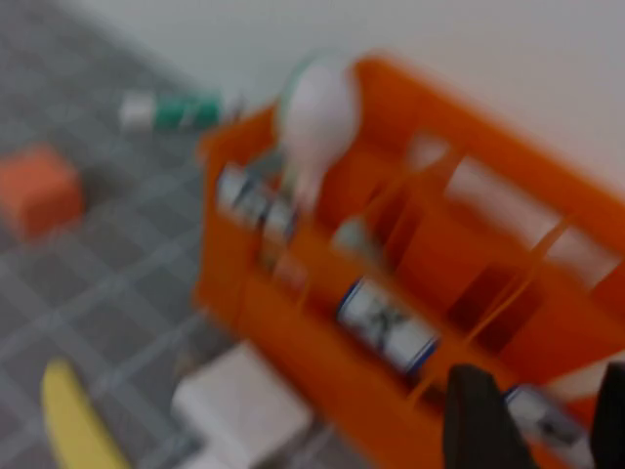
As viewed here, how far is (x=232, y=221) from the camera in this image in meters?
0.274

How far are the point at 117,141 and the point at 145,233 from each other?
0.086 meters

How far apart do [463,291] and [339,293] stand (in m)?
0.091

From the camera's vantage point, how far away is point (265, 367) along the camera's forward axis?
0.981 ft

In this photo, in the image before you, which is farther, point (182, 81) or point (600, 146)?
point (182, 81)

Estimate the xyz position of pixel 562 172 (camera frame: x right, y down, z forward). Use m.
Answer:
(0.130, -0.039, 0.310)

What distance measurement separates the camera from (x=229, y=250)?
292 mm

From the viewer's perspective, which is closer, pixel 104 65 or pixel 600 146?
pixel 600 146

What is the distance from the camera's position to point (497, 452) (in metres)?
0.083

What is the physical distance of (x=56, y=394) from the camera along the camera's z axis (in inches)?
11.75

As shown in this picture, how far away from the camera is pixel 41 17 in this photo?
0.488 metres

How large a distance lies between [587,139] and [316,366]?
0.181 meters

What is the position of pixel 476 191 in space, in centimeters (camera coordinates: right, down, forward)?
(9.7, -3.2, 34.8)

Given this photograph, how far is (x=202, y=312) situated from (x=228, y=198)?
0.106m

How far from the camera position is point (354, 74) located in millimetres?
330

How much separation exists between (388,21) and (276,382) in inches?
8.41

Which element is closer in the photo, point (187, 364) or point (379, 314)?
point (379, 314)

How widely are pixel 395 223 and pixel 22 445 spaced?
0.714ft

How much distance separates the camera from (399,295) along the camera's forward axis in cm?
23.5

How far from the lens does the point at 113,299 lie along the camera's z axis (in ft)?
1.114

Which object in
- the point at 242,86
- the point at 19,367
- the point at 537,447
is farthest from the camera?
the point at 242,86

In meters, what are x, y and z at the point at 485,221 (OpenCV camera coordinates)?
(0.104, -0.015, 0.352)

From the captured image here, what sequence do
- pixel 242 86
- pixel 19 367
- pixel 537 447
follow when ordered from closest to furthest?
pixel 537 447 < pixel 19 367 < pixel 242 86
